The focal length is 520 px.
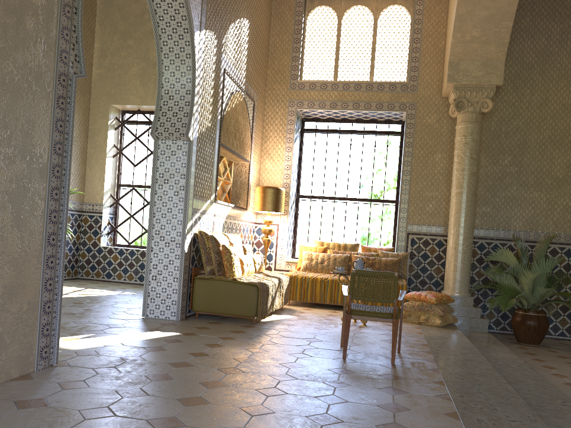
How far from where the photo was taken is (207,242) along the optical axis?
9590 millimetres

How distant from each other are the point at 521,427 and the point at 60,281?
4.77m

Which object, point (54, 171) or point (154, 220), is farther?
point (154, 220)

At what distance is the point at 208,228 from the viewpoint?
33.5 feet

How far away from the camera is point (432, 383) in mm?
5899

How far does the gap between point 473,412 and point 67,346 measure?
4.80m

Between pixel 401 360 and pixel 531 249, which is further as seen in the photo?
pixel 531 249

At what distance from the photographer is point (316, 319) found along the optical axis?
33.7ft

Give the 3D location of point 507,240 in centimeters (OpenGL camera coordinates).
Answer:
(540, -66, -1271)

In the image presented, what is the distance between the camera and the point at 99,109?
1498 centimetres

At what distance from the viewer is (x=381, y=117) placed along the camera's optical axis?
14.2m

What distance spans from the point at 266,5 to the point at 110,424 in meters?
11.9

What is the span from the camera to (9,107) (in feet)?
15.6

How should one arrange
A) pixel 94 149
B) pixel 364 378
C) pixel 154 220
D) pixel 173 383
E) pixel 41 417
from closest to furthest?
1. pixel 41 417
2. pixel 173 383
3. pixel 364 378
4. pixel 154 220
5. pixel 94 149

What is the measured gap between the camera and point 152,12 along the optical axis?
8.81 m

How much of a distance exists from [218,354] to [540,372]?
5540 millimetres

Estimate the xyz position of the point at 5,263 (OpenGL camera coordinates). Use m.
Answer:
(-2.57, -0.45, -4.78)

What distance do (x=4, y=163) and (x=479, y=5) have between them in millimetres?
10067

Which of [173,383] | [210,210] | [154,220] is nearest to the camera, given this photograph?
[173,383]

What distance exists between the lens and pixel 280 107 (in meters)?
14.0

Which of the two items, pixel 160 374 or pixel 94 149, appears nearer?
pixel 160 374

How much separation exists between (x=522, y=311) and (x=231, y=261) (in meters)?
6.47

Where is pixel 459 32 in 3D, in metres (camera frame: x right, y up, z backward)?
(3.80, 3.95, -11.75)
